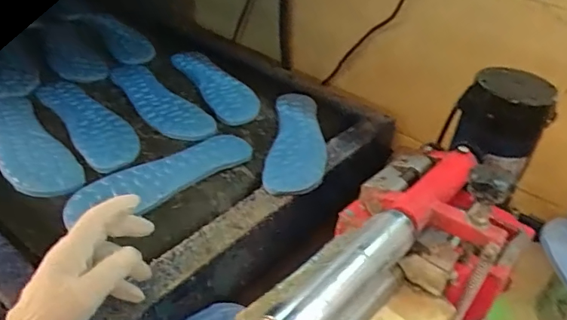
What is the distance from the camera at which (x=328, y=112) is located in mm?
797

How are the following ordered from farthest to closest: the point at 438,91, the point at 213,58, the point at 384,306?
the point at 213,58 > the point at 438,91 > the point at 384,306

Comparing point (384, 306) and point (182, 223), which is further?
point (182, 223)

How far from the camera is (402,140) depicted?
794mm

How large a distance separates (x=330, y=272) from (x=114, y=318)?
0.798 feet

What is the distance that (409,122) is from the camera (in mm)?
865

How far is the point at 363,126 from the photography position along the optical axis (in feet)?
2.581

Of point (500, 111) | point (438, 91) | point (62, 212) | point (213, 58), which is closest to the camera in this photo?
point (500, 111)

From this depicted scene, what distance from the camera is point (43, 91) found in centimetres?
78.9

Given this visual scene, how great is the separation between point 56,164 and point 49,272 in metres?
0.273

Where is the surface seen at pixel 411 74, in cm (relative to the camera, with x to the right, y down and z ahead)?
(20.6, -13.8, 79.7)

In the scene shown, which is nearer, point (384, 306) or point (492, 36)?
point (384, 306)

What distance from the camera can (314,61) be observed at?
0.978 m

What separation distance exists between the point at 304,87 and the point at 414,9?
0.229 m

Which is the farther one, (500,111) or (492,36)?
(492,36)

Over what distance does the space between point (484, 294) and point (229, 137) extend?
41.6cm

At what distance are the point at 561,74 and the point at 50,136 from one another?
0.698 metres

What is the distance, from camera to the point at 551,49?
2.093 feet

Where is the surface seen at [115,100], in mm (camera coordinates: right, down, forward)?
(-269, -95, 790)

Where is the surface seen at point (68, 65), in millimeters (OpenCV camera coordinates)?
(-376, -165, 861)

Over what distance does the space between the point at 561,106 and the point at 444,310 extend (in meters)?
0.392

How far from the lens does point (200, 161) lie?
0.667 meters

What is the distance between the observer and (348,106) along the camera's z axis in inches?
32.32
